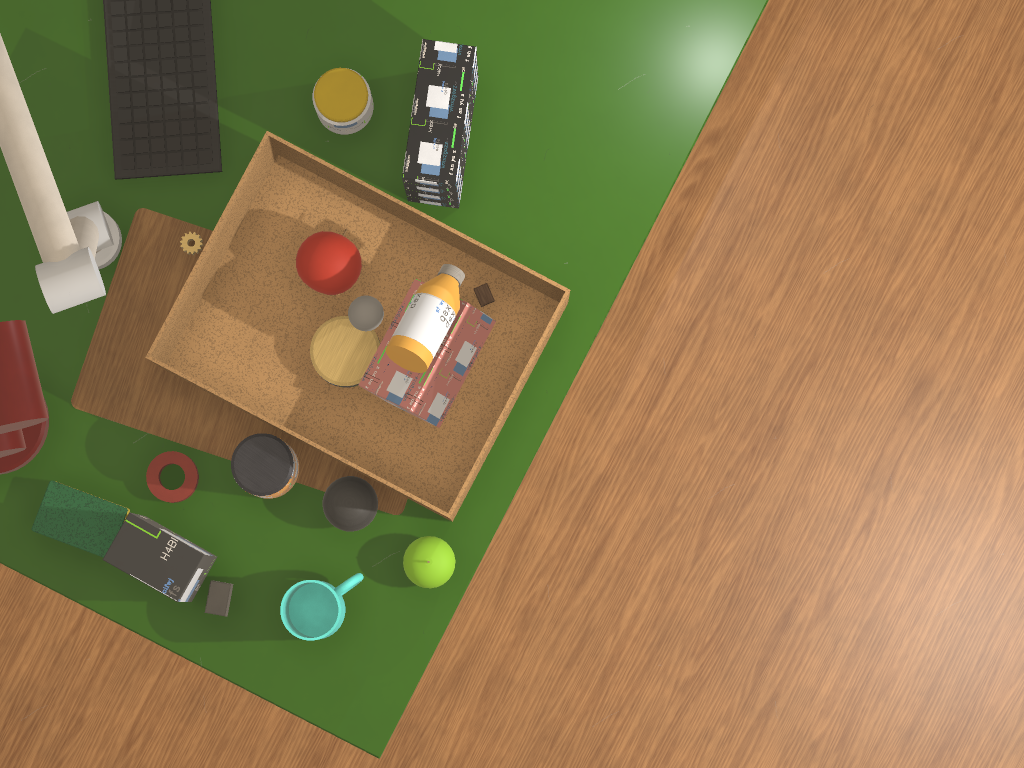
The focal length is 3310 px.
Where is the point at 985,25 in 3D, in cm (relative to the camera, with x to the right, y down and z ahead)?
(67.3, -51.0, 470.4)

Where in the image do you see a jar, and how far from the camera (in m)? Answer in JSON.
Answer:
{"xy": [343, 101], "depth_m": 3.931}

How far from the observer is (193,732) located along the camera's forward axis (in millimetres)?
4638

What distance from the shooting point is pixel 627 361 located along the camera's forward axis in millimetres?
4672

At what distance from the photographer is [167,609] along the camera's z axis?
3.992 m

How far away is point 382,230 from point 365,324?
0.139m

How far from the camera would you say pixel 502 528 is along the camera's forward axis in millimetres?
4657

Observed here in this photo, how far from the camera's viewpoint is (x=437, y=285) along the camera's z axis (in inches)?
152.54

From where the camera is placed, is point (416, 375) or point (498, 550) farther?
point (498, 550)

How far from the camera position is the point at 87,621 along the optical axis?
15.250 feet

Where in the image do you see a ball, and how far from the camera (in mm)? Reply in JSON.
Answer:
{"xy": [365, 313], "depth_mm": 3937}

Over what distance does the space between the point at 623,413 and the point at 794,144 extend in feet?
1.487

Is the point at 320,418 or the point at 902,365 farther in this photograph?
the point at 902,365

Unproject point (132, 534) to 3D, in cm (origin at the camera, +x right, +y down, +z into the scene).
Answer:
(-43.9, 17.4, 382.4)

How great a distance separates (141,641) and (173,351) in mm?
762

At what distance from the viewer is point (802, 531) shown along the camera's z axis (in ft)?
15.277

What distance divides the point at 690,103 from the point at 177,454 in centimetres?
75.5

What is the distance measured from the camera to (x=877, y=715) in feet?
15.221
